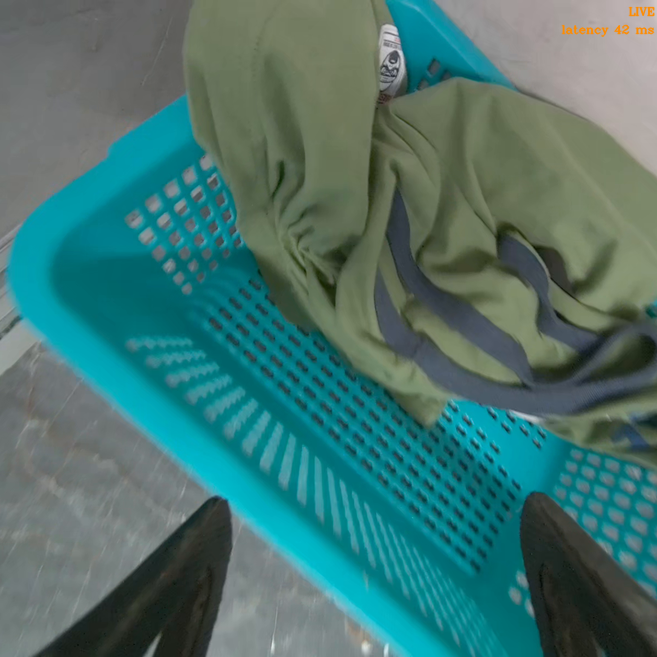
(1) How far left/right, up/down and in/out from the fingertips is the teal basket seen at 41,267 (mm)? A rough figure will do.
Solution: Left 125 mm; up 41 mm; forward 71 mm
